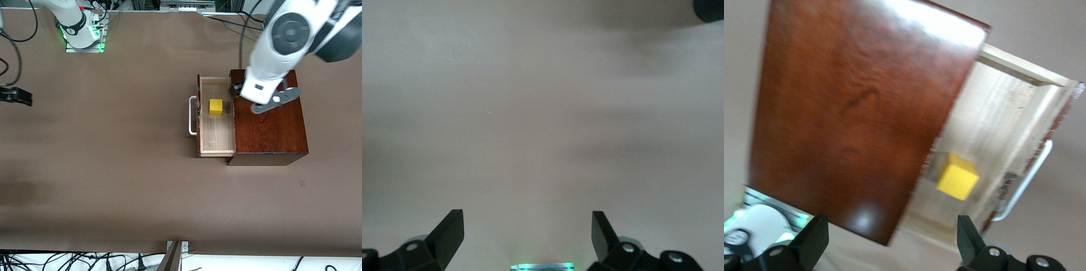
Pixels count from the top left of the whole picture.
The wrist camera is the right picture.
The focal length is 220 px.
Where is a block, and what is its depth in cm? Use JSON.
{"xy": [956, 178], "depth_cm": 34.2}
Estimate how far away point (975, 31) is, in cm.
24.1
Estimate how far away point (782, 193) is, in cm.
34.9
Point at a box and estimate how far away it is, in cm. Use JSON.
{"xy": [865, 113], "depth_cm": 28.8}
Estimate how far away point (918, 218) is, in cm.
40.9
